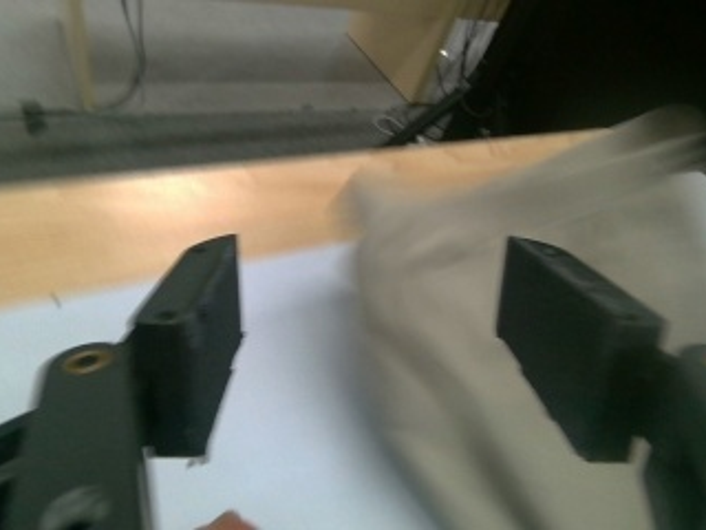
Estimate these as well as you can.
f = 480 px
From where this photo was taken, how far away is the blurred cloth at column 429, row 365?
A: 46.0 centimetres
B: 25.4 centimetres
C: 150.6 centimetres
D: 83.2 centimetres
B: 25.4 centimetres
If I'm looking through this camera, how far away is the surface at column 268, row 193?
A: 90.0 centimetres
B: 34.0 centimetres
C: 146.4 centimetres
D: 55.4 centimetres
B: 34.0 centimetres
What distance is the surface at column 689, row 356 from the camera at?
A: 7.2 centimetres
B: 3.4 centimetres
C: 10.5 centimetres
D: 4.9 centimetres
A: 7.2 centimetres
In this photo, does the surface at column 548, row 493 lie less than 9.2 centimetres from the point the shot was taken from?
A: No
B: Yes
A: No
